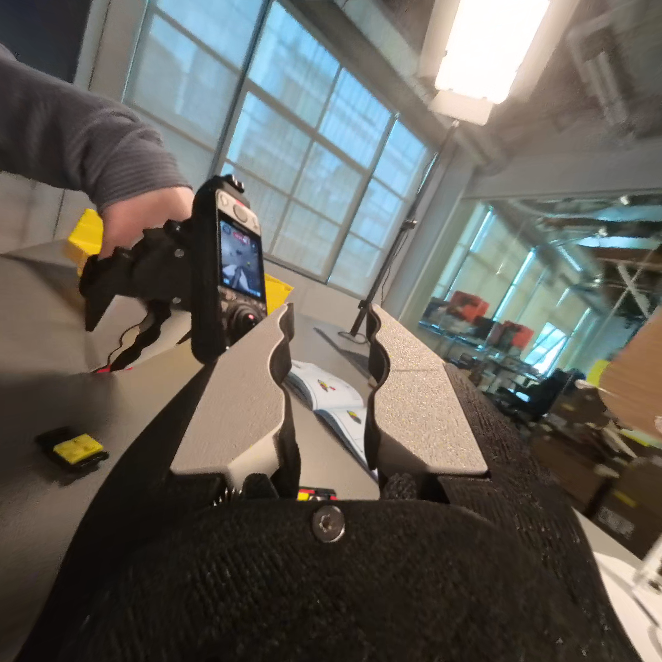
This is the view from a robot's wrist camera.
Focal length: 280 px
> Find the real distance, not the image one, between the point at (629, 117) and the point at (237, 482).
Looks like 11.3 ft.
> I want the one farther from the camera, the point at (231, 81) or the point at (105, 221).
I think the point at (231, 81).
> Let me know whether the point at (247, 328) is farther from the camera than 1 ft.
no
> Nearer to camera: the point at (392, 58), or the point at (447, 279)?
Looks like the point at (392, 58).
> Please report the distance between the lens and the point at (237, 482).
Maybe 0.2 ft.
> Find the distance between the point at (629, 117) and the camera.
That's 6.8 ft.
